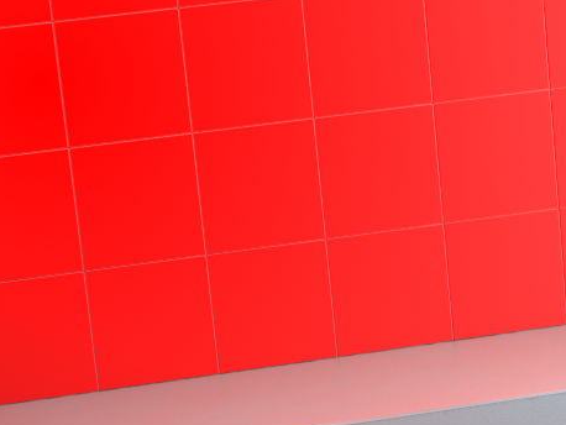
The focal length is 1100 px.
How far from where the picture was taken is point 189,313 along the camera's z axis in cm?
446

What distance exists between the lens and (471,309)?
4.73 m

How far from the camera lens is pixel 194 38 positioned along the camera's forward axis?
171 inches

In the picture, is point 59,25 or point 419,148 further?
point 419,148

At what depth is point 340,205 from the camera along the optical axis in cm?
455

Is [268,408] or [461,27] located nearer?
[268,408]

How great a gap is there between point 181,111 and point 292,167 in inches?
20.1

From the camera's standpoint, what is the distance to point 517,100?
4.66 m

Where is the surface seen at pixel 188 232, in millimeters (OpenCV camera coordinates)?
(-383, 83, 4428)

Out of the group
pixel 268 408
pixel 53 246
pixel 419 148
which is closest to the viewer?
pixel 268 408

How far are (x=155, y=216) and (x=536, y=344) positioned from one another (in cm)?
162

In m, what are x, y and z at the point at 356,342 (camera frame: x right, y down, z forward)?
(0.30, 0.54, 4.63)

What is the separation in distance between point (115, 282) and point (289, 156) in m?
0.87

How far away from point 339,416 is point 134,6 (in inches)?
69.1

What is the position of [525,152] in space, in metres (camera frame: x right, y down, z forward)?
(1.00, -0.25, 4.70)

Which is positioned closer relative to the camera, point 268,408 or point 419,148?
point 268,408

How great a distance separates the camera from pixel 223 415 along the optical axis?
3.99 metres

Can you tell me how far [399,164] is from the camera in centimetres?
458

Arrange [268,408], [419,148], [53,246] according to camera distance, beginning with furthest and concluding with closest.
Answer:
[419,148], [53,246], [268,408]

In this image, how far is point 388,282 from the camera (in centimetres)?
463

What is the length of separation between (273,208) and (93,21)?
3.43ft

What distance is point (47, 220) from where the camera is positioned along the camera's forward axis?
4.30 metres

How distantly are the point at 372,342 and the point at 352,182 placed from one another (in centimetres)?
68
